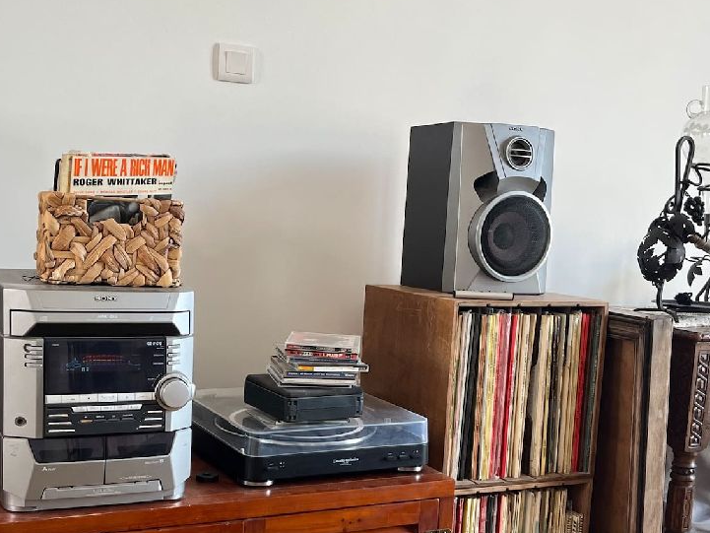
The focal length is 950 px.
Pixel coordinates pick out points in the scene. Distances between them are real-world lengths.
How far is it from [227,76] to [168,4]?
0.64 ft

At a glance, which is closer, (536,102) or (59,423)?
(59,423)

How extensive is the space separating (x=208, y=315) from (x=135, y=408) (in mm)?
627

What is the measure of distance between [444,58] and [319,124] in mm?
373

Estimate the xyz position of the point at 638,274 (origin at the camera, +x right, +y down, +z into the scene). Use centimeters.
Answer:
(79, 3, 271)

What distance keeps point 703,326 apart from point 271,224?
101 cm

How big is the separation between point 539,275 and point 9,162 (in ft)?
3.77

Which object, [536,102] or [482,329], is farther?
[536,102]

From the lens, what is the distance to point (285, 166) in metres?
2.23

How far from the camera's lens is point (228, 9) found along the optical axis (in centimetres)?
213

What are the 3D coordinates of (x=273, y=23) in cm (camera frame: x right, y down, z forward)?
(-19, -55, 218)

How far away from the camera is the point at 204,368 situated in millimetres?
2174

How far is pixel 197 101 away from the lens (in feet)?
6.93

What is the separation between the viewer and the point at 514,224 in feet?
6.72

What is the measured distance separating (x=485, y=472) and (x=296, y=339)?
54 centimetres

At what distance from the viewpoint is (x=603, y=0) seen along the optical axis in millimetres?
2576

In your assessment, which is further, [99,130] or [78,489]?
[99,130]

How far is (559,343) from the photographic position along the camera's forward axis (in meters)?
2.09

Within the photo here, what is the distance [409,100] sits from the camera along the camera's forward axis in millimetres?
2348

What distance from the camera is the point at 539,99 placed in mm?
2516

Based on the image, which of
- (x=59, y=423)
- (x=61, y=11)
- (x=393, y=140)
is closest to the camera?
(x=59, y=423)

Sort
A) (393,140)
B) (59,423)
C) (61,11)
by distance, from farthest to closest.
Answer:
(393,140) > (61,11) > (59,423)

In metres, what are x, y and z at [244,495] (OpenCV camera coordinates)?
(-0.20, 0.41, 1.67)
